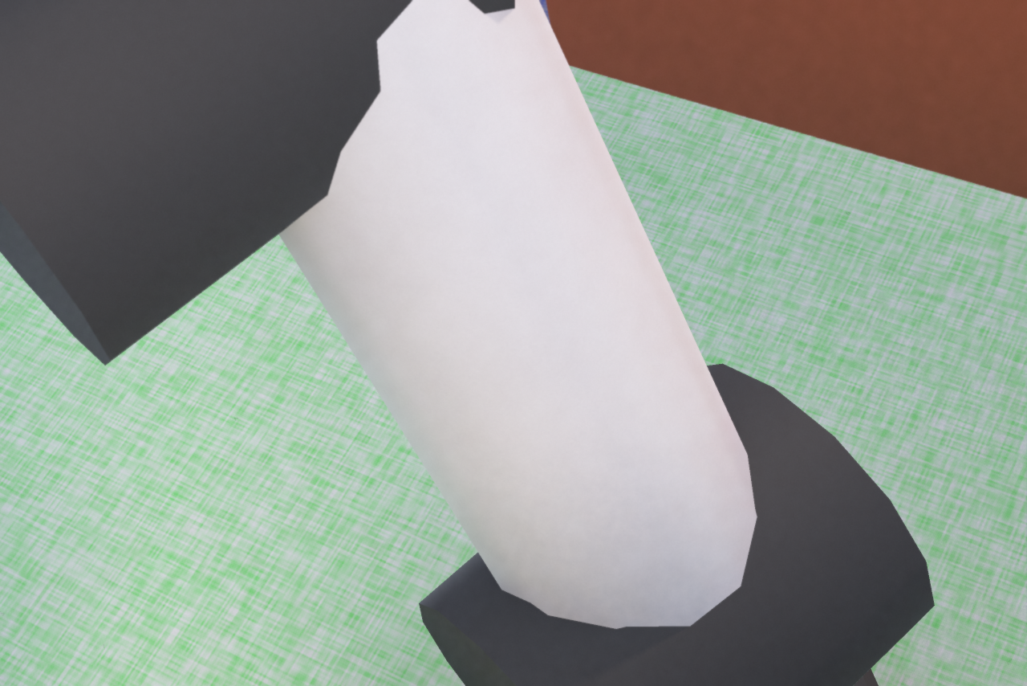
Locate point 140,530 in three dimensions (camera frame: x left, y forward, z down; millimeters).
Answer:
(141, 596, 71)

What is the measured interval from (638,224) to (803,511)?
8.7 centimetres

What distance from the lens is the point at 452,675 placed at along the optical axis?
545 millimetres

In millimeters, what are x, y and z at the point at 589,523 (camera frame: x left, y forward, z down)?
(-17, 345, 39)

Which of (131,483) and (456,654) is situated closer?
(456,654)

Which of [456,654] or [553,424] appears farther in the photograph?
[456,654]

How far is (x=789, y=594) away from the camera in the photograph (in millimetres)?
372

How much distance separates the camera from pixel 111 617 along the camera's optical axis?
22.74 inches

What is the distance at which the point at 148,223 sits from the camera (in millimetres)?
264

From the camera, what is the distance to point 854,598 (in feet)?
1.247

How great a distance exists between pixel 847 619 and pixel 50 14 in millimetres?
234

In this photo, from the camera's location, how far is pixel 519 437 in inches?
12.97

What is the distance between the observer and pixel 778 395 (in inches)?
15.41

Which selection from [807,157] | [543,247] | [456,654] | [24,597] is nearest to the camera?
[543,247]

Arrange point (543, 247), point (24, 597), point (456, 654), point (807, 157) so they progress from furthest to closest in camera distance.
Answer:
point (807, 157), point (24, 597), point (456, 654), point (543, 247)

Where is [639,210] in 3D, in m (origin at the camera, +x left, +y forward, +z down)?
(-0.051, 0.644, -0.054)

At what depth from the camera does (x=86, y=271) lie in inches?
10.27

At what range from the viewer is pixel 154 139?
25.8cm

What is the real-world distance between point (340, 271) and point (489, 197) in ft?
0.112

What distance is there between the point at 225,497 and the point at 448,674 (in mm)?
116

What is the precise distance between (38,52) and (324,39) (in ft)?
0.157

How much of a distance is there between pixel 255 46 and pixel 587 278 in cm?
8.8
